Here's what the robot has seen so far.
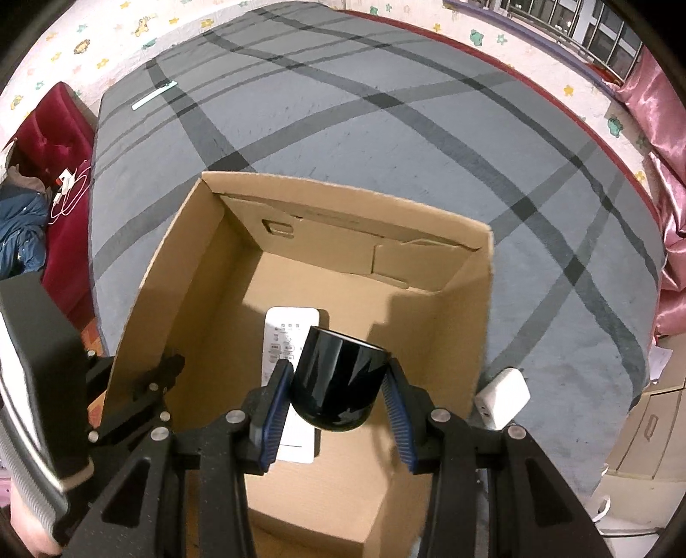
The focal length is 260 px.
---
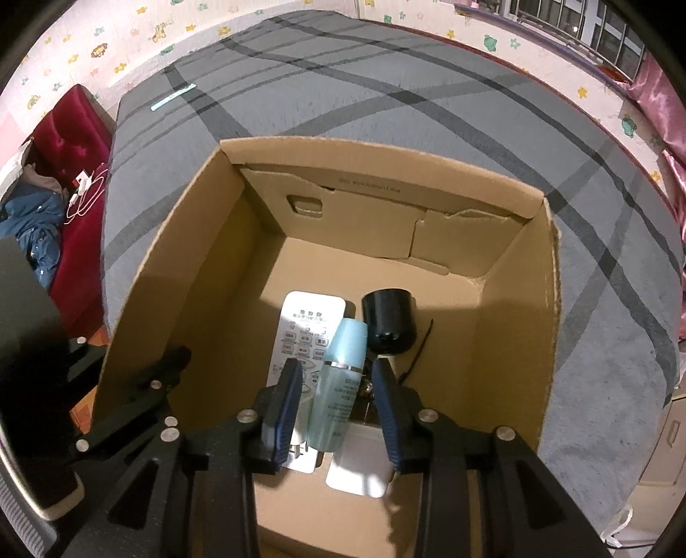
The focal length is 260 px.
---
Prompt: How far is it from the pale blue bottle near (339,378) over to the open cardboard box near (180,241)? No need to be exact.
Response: Somewhere around 0.13 meters.

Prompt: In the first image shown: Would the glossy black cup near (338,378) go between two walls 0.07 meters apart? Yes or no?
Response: yes

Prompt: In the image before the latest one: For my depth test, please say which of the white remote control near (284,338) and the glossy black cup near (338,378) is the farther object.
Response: The white remote control, it's more distant.

